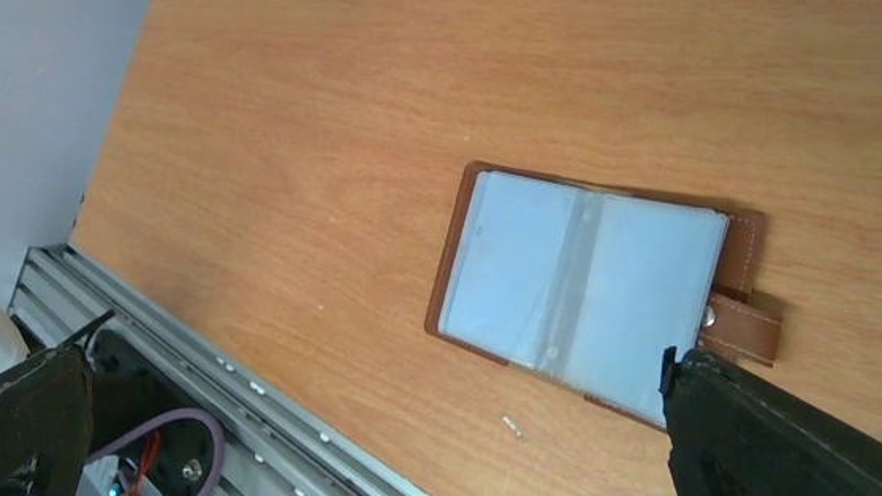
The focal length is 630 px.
Operator check: the brown card holder @ (735, 331) left or right of TCP? Reply in plain English.

I'd say right.

The brown card holder @ (735, 331): how far in front of the fingers, along the direction the hand points? Roughly is fine. Reply in plain English.

Roughly 0.13m ahead of the tips.

